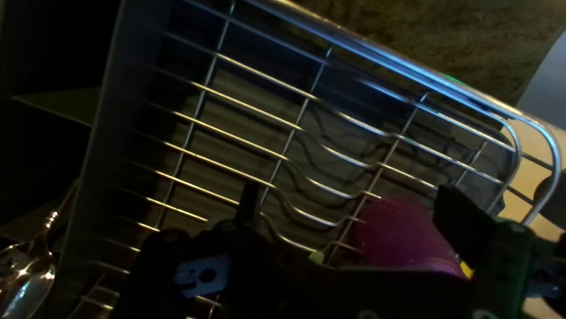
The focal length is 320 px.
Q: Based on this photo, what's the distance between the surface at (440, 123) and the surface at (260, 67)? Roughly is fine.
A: 18 cm
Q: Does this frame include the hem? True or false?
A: false
